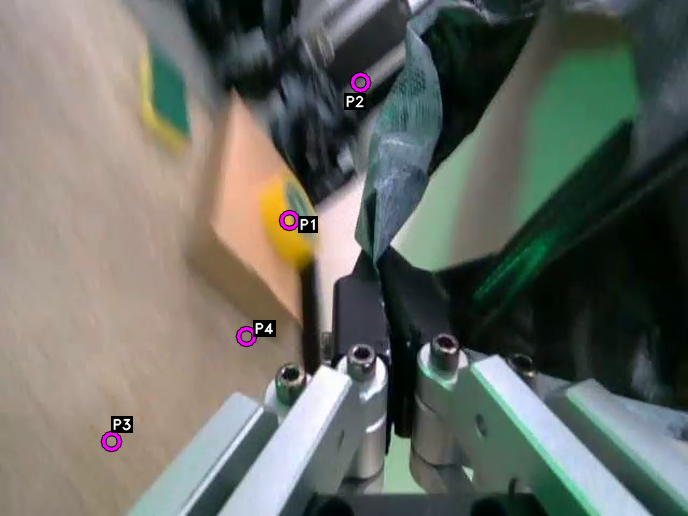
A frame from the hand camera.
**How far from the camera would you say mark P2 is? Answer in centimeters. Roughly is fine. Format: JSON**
{"estimate_cm": 113}

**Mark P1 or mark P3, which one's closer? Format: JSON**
{"estimate": "mark P3"}

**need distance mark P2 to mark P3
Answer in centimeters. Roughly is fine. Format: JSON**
{"estimate_cm": 103}

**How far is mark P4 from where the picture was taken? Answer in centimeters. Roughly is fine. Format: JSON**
{"estimate_cm": 52}

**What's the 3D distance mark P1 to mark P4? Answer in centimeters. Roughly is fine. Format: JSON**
{"estimate_cm": 15}

